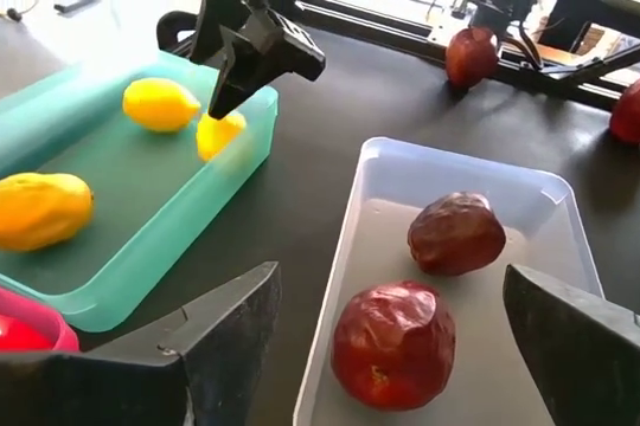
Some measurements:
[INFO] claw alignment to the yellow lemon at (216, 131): Left 128 millimeters, then up 13 millimeters
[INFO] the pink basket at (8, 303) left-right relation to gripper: Left
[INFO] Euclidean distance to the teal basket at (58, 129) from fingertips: 389 millimeters
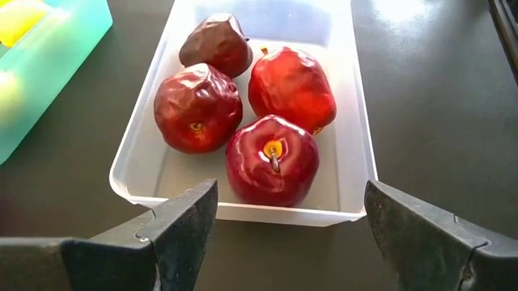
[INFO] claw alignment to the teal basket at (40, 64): Left 226 millimeters, then up 47 millimeters
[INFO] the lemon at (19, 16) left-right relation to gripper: Left
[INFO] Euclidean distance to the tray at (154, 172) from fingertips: 170 millimeters
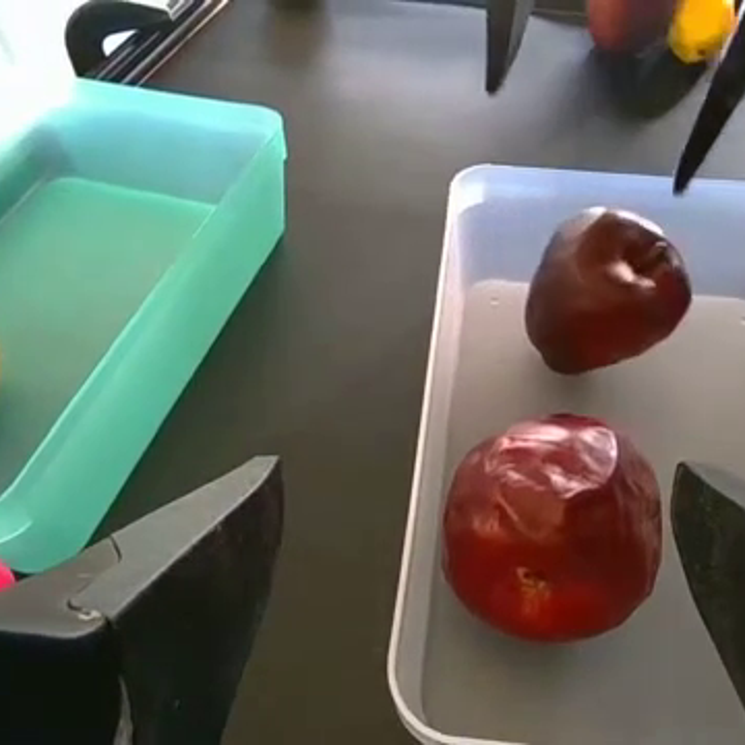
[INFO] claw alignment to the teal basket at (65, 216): Left 219 millimeters, then up 12 millimeters
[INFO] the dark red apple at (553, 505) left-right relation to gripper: Right
